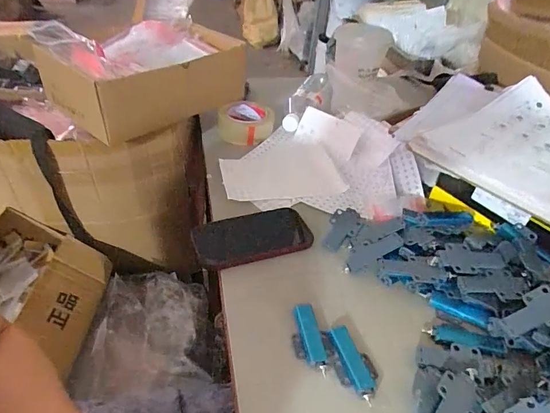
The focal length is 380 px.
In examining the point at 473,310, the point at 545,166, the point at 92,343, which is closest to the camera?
the point at 473,310

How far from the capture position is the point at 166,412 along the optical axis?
486 millimetres

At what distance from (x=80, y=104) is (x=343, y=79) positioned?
508 millimetres

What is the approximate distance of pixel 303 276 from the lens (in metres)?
0.498

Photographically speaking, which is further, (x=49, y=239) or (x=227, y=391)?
(x=49, y=239)

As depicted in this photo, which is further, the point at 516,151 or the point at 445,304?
the point at 516,151

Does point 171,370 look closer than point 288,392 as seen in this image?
No

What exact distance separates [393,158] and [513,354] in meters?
0.356

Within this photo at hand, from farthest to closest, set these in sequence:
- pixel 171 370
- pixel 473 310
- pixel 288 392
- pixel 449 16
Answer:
pixel 449 16 > pixel 171 370 > pixel 473 310 > pixel 288 392

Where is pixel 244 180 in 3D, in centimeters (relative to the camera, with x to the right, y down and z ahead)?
(-5.8, -4.7, 69.8)

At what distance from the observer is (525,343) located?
16.55 inches

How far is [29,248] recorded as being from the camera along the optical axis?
72.1 cm

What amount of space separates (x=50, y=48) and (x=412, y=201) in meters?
0.602

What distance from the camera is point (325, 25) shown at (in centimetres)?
257.0

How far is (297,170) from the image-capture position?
2.323 feet

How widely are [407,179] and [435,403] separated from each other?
381 mm

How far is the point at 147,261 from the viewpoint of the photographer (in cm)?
85.4

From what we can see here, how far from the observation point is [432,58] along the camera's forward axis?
1280mm

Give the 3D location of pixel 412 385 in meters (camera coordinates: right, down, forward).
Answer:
(0.140, 0.184, 0.390)

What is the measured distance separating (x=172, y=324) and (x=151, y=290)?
89 millimetres

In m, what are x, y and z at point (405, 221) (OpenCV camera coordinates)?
(0.182, 0.022, 0.547)

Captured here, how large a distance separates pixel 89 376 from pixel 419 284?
1.807 ft

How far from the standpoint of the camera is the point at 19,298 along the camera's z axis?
24.31 inches
